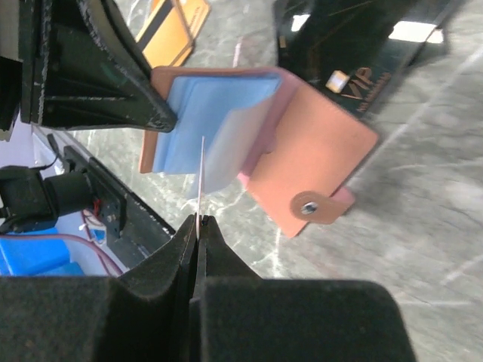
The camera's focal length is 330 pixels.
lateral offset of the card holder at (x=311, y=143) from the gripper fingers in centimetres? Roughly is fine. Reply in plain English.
In the left-right direction, the card holder at (x=311, y=143) is displaced from the claw by 7 cm right.
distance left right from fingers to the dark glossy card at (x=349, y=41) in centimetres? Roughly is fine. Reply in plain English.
The horizontal offset in the image from the tool tip to the dark glossy card at (x=349, y=41) is 8 cm right.
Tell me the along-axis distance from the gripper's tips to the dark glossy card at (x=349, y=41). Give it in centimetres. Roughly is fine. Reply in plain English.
Along the tool axis, the dark glossy card at (x=349, y=41) sits beyond the tool tip by 10 cm.
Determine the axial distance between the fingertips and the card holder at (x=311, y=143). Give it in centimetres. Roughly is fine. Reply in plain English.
The approach-axis offset between the TCP and the card holder at (x=311, y=143) is 8 cm.
